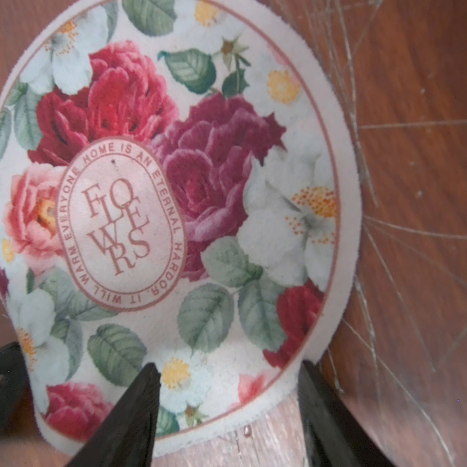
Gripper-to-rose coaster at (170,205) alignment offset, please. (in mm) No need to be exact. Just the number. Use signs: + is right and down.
-25, -49
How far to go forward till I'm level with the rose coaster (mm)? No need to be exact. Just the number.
35
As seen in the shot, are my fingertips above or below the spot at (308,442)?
above
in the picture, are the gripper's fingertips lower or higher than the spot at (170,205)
lower
